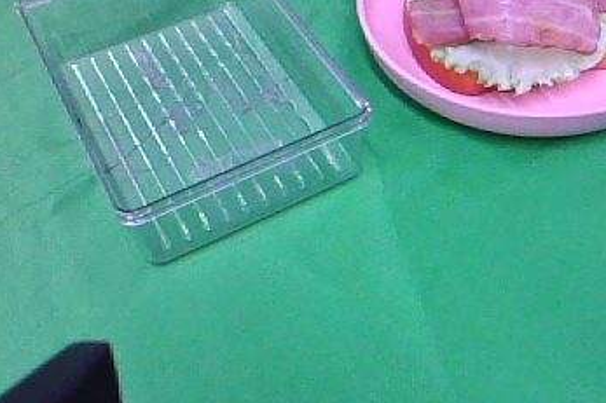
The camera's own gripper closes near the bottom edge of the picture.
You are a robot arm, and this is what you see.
axial distance tip to the bacon strip at (526, 7) (inches) = 14.6
sideways alignment to the bacon strip at (526, 7) (inches; count left as positive) = -3.3
